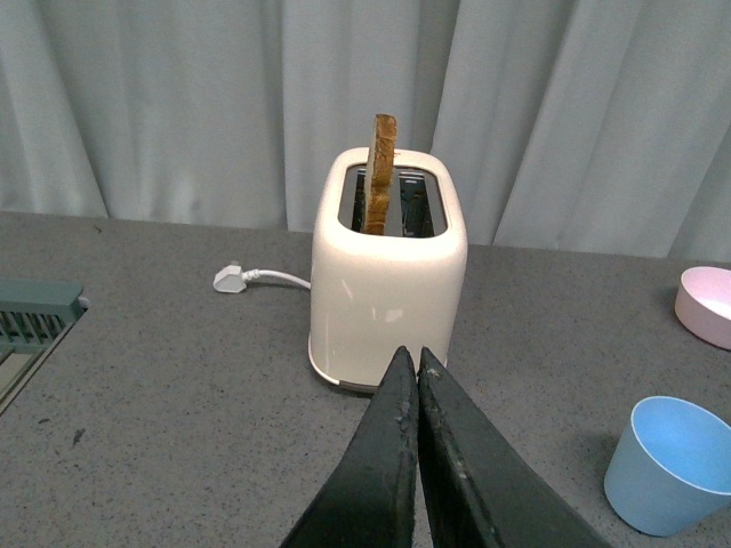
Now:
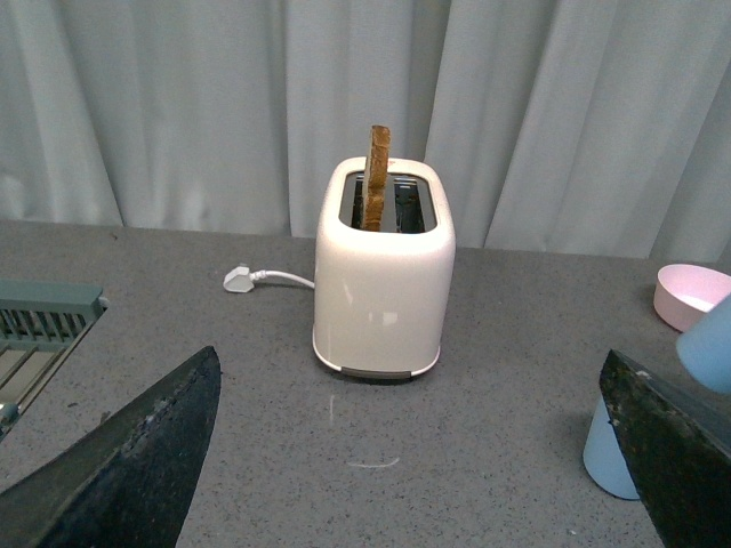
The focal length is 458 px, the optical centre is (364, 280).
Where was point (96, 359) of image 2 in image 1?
[72, 367]
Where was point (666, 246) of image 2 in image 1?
[686, 244]
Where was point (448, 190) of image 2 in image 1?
[457, 185]
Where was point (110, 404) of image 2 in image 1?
[85, 420]
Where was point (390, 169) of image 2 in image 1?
[395, 162]
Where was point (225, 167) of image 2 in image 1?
[217, 156]
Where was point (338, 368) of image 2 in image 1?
[336, 381]
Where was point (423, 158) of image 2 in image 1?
[430, 149]
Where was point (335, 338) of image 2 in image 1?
[333, 349]
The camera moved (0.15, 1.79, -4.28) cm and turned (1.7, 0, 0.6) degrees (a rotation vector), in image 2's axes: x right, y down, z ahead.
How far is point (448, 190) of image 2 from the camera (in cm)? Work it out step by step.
In image 1: (457, 185)
Lens distortion: small
Corrected for the turn = (457, 185) rotated by (-1.7, 0, -0.6) degrees = (456, 198)
Parallax in x = 456 - 448 = 8 px, too small to triangulate
Depth ≈ 68.5 cm
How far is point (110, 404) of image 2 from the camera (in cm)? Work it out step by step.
In image 1: (85, 420)
Lens distortion: small
Corrected for the turn = (85, 420) rotated by (-1.7, 0, -0.6) degrees = (84, 438)
Parallax in y = 438 - 404 = 34 px
Pixels from centre = 438 - 280 = 158 px
Depth = (focal length × move down - pixels from centre × move ahead) / parallax = (458 × 1.79 - 158 × (-4.28)) / 34 = (819.82 - (-676.24)) / 34 = 1496.06 / 34 = 44.0 cm
